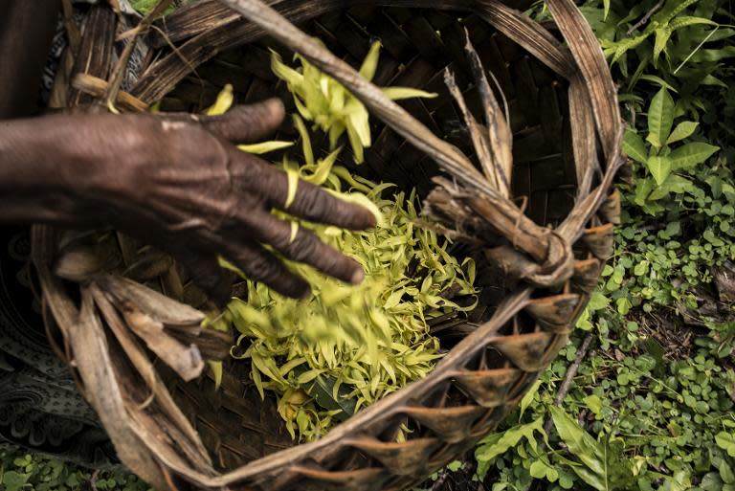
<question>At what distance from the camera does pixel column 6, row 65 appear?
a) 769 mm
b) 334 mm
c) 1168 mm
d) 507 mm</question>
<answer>d)</answer>
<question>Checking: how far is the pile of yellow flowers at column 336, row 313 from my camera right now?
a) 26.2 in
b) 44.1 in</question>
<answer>a)</answer>
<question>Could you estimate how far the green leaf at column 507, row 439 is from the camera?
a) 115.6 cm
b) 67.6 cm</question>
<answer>b)</answer>
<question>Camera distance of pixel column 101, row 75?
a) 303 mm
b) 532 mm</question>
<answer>b)</answer>
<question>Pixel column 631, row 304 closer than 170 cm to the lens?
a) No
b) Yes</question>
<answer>b)</answer>
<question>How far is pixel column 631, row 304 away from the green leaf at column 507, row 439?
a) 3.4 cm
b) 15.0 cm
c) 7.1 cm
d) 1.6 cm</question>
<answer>b)</answer>
